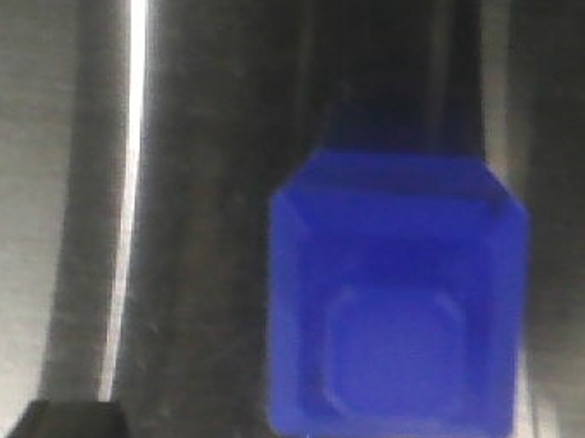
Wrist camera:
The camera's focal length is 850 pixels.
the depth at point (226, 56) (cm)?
21.2 centimeters.
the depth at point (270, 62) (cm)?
21.1 centimeters.
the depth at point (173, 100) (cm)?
21.6 centimeters.
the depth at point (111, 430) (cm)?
10.2 centimeters.
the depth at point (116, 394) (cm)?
22.8 centimeters.
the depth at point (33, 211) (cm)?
22.4 centimeters.
